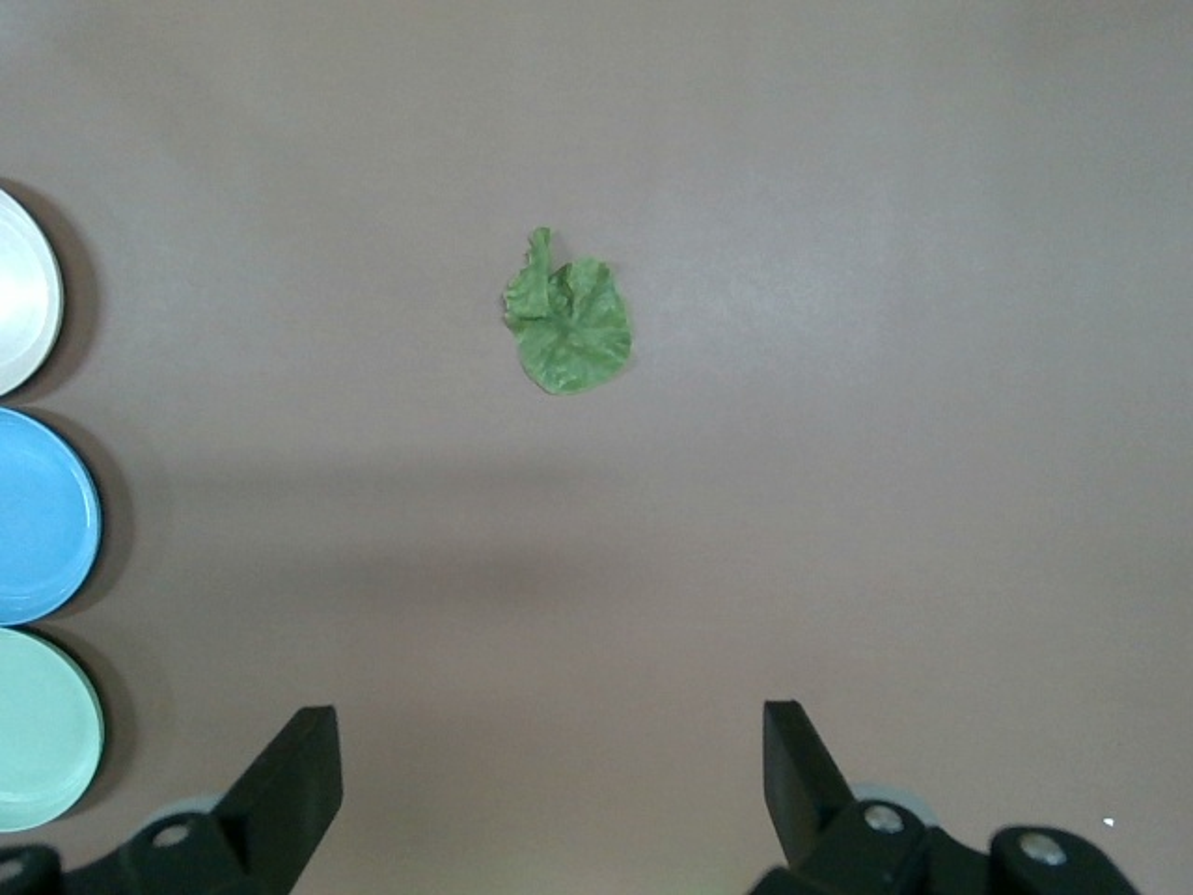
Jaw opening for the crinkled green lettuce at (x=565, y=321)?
9.8 centimetres
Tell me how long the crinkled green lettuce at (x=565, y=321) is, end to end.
13.9 centimetres
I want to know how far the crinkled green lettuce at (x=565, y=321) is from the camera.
61.2 centimetres
